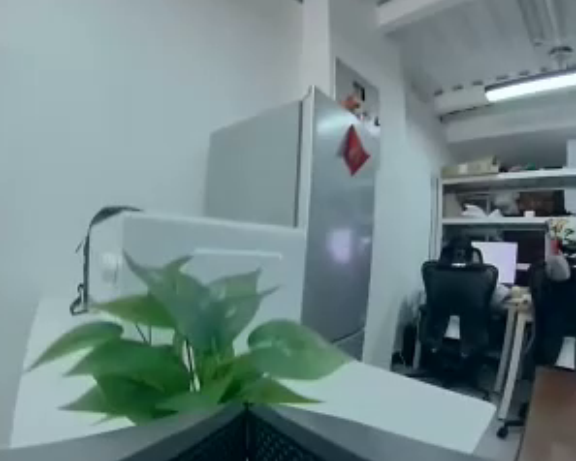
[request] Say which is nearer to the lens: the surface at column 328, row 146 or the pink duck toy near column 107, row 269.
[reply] I can't tell, because I don't see any pink duck toy.
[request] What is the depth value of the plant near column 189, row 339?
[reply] 0.17 metres
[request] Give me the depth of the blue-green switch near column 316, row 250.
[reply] I can't find the blue-green switch in this picture.
